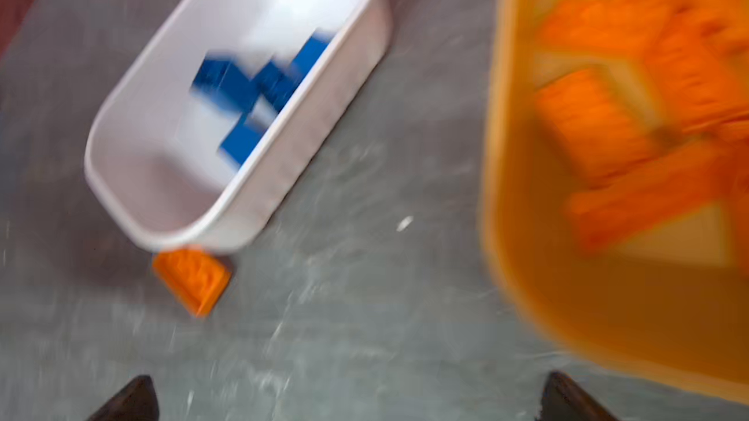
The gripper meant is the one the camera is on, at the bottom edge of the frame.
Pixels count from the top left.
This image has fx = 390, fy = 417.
Left/right offset of the yellow-orange plastic tub at 655,307 with respect to the end effector (cm)? 15 to the right
From the tips of the fingers, how far forward along the approach axis is the yellow-orange plastic tub at 655,307 (cm)? Just the number. 8
